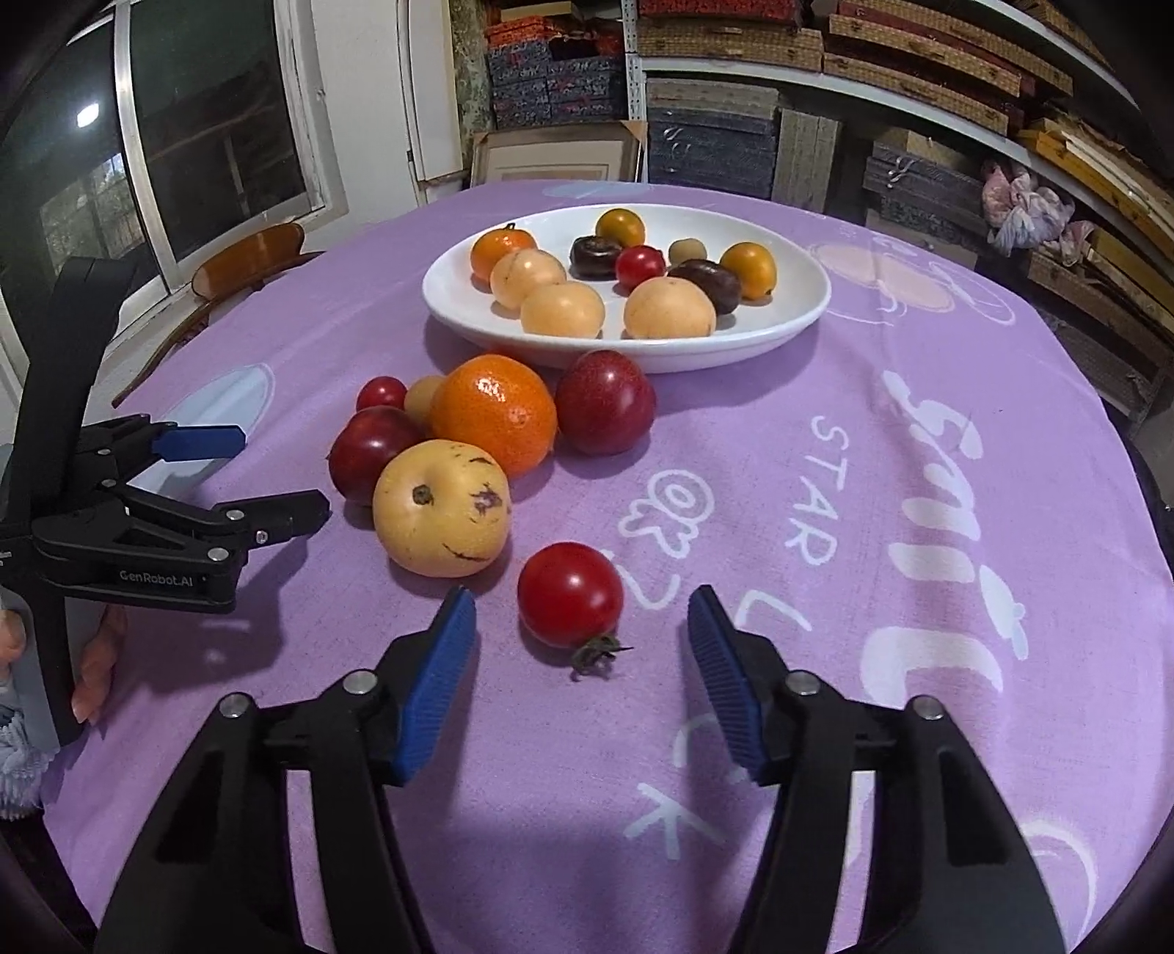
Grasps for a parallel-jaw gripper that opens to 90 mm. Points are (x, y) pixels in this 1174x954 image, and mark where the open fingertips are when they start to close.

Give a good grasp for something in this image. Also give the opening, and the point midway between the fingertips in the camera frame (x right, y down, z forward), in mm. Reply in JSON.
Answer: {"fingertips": [[489, 633], [658, 602]], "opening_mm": 52, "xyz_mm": [-2, 41, 131]}

